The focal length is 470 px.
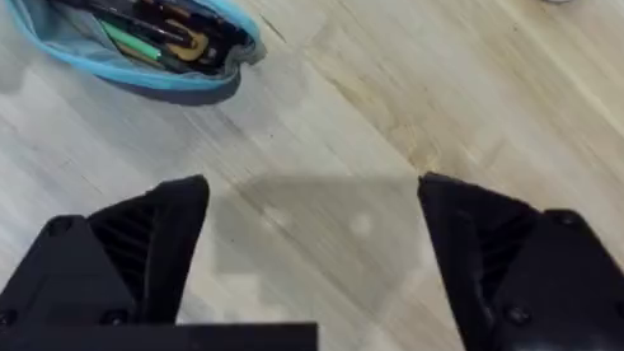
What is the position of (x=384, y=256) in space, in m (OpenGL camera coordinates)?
(0.070, -0.078, -0.455)

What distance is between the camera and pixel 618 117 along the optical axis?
0.486 m

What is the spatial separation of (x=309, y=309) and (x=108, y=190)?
0.216 meters

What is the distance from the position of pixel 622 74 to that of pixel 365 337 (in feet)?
1.251

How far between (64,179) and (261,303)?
0.210 meters

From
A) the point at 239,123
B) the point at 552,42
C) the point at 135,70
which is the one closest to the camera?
the point at 135,70

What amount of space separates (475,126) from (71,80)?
386 mm

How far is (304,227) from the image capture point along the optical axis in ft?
1.459

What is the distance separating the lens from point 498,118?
18.43 inches

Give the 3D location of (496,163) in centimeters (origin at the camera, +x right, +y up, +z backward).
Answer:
(18.5, 1.2, -46.9)

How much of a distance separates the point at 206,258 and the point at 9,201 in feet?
0.587

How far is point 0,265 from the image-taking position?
41.0 centimetres

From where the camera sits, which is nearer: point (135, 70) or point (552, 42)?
point (135, 70)

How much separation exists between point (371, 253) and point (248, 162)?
148 millimetres

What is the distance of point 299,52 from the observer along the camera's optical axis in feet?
1.445

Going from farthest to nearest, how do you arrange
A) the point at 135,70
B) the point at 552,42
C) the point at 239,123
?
the point at 552,42, the point at 239,123, the point at 135,70

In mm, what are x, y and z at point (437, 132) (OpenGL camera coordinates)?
(125, 43, -460)

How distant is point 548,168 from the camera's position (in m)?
0.476

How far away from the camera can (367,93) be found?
0.450 m

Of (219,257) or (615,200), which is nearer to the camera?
(219,257)

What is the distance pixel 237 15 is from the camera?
0.359 meters

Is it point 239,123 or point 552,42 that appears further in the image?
point 552,42

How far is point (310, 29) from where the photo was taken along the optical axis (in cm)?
44.1
